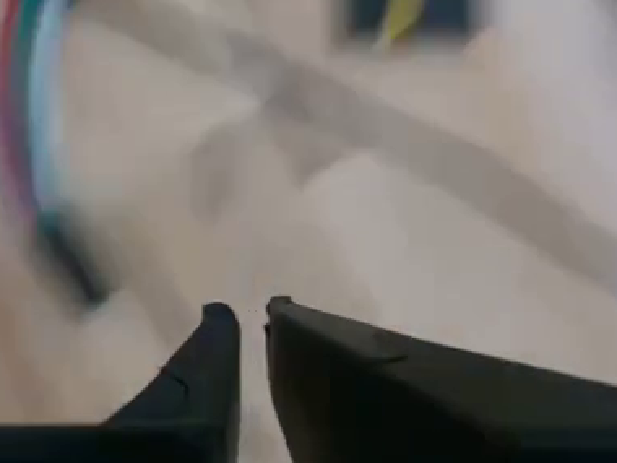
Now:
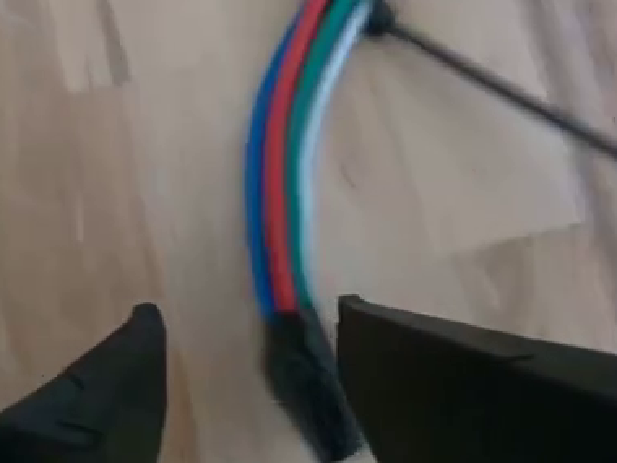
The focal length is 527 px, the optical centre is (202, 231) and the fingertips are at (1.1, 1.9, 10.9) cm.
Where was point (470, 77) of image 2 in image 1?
[156, 6]
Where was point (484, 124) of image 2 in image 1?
[171, 45]
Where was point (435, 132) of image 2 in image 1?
[136, 57]
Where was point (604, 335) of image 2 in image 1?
[287, 195]
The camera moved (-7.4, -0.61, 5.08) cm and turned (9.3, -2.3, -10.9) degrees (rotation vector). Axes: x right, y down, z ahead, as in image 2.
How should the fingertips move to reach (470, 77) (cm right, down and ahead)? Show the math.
Same point in image 1: (156, 6)
Lens distortion: small
Without the rotation = (156, 6) rotated by (-9.3, 2.3, 10.9) degrees = (212, 99)
Shift in x = 212 - 470 = -258 px
Pixels from centre = 212 - 202 = 10 px
Depth = (focal length · move right - pixels from centre · move ahead) / shift = (527 · (-7.4) - 10 · 5.08) / (-258) = (-3899.8 - 50.8) / (-258) = -3950.6 / (-258) = 15.3 cm
Right of the camera = (x - centre x) · depth / focal length = (470 - 202) · 15.3 / 527 = 7.8 cm
Down from the camera = (y - centre y) · depth / focal length = (77 - 231) · 15.3 / 527 = -4.5 cm
Offset = (right, down, depth) - fingertips = (7.8, -4.5, 15.3) - (1.1, 1.9, 10.9) = (6.7, -6.4, 4.4) cm
Between the fingers? no
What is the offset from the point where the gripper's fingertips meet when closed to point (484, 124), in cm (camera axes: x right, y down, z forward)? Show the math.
Same point in image 1: (171, 45)
Lens distortion: small
Without the rotation = (171, 45) rotated by (-9.3, 2.3, 10.9) degrees = (219, 136)
Shift in x = 219 - 484 = -265 px
Pixels from centre = 219 - 202 = 17 px
Depth = (focal length · move right - pixels from centre · move ahead) / shift = (527 · (-7.4) - 17 · 5.08) / (-265) = (-3899.8 - 86.36) / (-265) = -3986.16 / (-265) = 15.0 cm
Right of the camera = (x - centre x) · depth / focal length = (484 - 202) · 15.0 / 527 = 8.0 cm
Down from the camera = (y - centre y) · depth / focal length = (124 - 231) · 15.0 / 527 = -3.0 cm
Offset = (right, down, depth) - fingertips = (8.0, -3.0, 15.0) - (1.1, 1.9, 10.9) = (6.9, -4.9, 4.1) cm
Between the fingers? no
